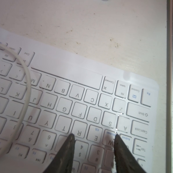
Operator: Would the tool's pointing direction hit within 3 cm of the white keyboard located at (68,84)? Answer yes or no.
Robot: No.
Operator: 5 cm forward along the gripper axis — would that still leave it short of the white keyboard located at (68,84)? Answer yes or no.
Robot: No.
